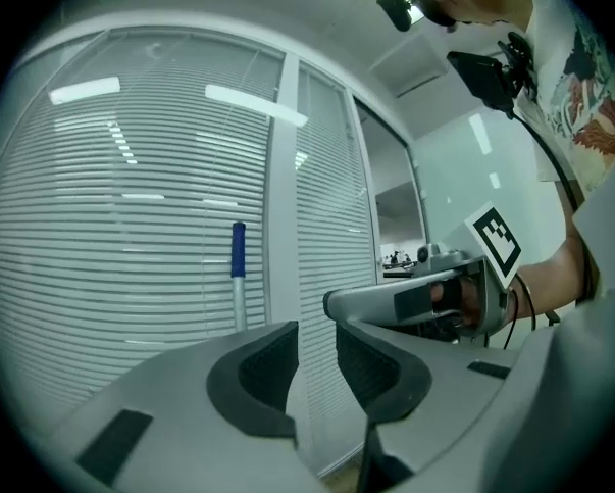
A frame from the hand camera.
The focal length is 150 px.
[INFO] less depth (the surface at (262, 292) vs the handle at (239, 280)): The handle at (239, 280).
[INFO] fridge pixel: Not in this picture.
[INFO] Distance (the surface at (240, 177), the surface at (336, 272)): 44.2 cm.
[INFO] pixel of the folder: Not visible.
